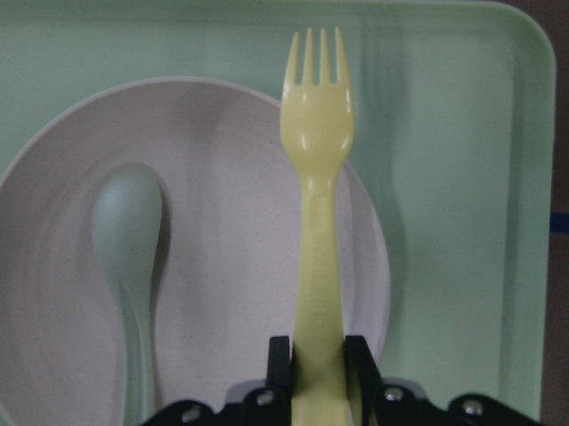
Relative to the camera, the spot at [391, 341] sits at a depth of 8.1 in.
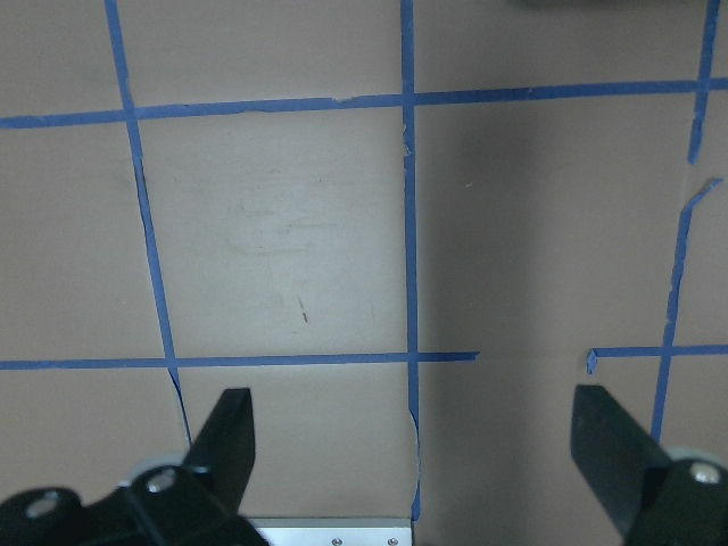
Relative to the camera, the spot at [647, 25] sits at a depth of 16.5 in.
